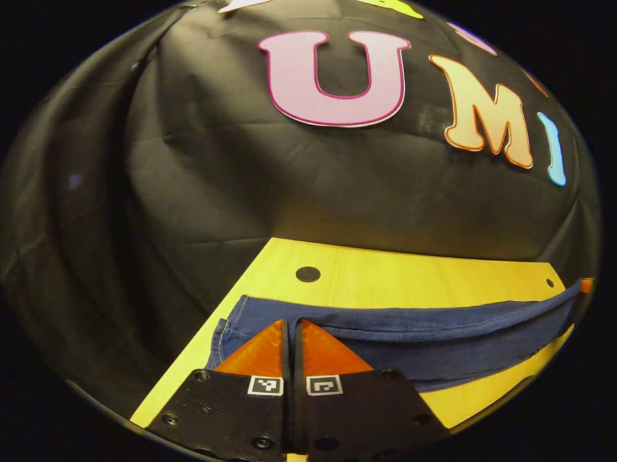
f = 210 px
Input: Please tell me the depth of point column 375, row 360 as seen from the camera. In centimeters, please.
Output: 21.8cm
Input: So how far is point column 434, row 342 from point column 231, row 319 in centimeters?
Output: 33.6cm
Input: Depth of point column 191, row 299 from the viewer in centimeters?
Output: 61.0cm
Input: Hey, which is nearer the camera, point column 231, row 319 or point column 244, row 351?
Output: point column 244, row 351
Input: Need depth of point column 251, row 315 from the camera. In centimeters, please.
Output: 30.4cm
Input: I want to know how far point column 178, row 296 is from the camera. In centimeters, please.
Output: 59.5cm
